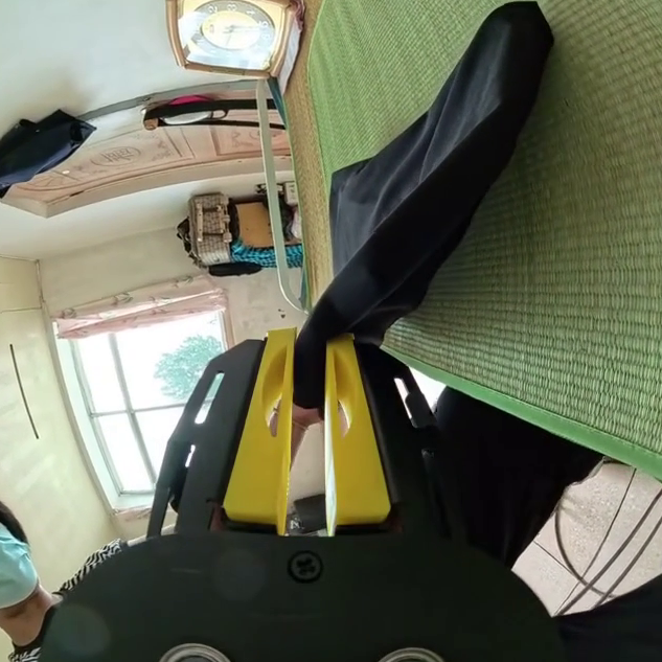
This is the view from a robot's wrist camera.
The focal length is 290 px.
1. how far away is pixel <374, 508> from the camera in this shot
About 60 mm
2. Seen from the camera, which is farther off, pixel <61, 412> or pixel <236, 185>?
Pixel <61, 412>
3. Can you tell how far pixel <448, 373> is from the camera?
About 272 mm
4. Is pixel <192, 318> at a shallower depth than pixel <404, 337>? Answer yes or no.
No
5. Tell me the distance between the camera and pixel <476, 463>.
About 261 mm
6. How long would a straight line from pixel <404, 337> to pixel <374, 508> be?
About 297 mm
